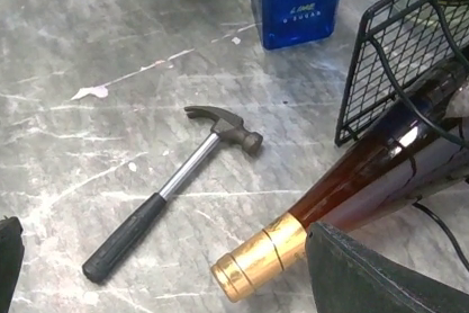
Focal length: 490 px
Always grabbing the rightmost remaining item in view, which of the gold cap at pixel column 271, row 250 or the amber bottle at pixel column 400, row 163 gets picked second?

The gold cap

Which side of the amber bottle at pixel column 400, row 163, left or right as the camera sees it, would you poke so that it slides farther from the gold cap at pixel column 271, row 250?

Left

